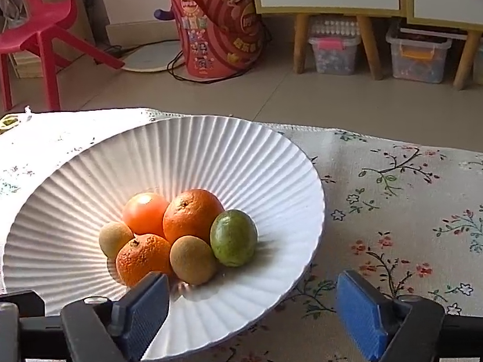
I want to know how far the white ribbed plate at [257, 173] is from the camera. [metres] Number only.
0.30
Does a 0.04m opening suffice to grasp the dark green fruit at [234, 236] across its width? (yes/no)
yes
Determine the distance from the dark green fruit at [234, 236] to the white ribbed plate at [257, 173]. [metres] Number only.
0.07
